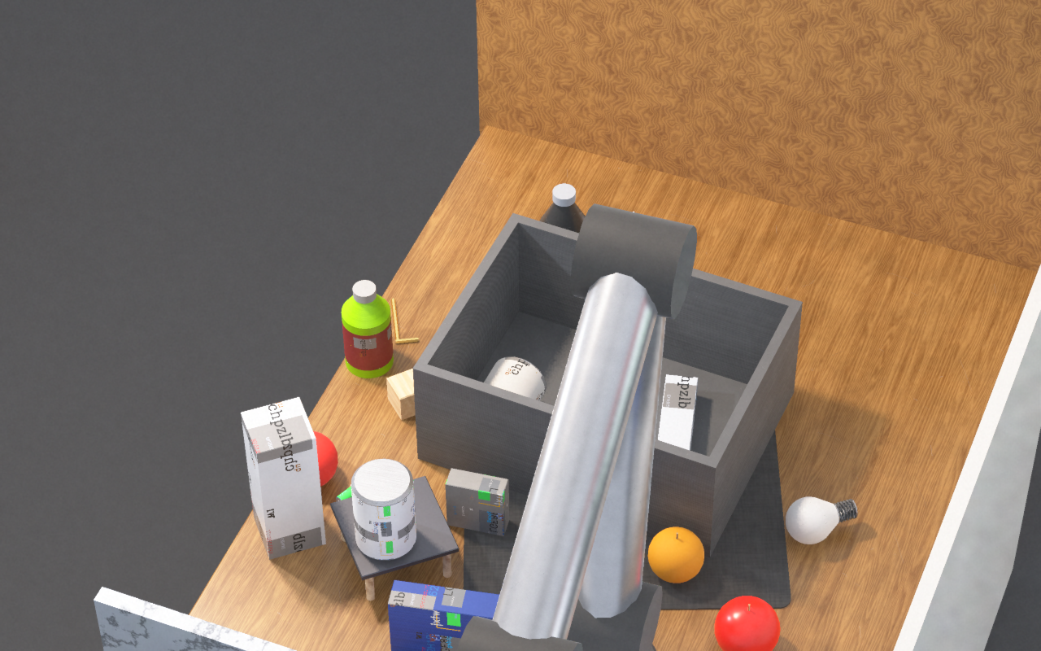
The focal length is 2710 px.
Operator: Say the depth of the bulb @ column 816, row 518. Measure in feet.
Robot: 10.9
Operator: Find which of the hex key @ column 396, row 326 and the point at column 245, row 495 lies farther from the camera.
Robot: point at column 245, row 495
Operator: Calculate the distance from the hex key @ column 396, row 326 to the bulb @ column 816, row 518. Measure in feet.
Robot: 2.1
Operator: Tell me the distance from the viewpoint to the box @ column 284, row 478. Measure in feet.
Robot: 10.7
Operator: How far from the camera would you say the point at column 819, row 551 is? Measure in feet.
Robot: 11.0
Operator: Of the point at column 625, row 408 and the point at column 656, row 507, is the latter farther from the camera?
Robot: Yep.
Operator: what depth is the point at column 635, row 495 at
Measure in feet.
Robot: 9.8
